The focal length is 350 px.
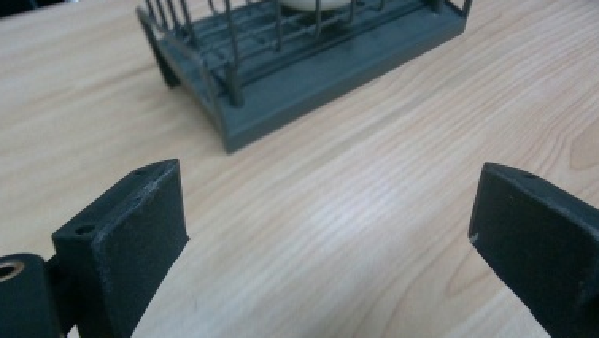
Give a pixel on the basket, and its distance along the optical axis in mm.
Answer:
(331, 65), 234 mm

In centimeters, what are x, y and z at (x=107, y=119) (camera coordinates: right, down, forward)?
(-13.2, -3.4, 23.4)

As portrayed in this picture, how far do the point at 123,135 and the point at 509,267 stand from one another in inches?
8.68

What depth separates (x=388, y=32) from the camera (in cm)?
26.1

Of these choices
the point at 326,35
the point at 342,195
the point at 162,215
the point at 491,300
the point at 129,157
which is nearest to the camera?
the point at 162,215

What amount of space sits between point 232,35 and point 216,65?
21 mm

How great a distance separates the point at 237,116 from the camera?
0.20 m

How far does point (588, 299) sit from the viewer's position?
65mm

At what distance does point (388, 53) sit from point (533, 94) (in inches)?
3.93

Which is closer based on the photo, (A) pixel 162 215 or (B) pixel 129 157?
(A) pixel 162 215

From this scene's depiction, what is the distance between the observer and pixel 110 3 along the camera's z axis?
14.84 inches

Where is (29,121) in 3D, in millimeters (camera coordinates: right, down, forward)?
(-190, -34, 238)

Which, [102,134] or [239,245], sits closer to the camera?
[239,245]

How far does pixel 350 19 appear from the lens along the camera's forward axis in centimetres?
23.5

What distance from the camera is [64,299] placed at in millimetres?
61

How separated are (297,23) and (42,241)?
0.20 m

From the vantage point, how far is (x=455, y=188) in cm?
18.0

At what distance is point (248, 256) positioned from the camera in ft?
0.52
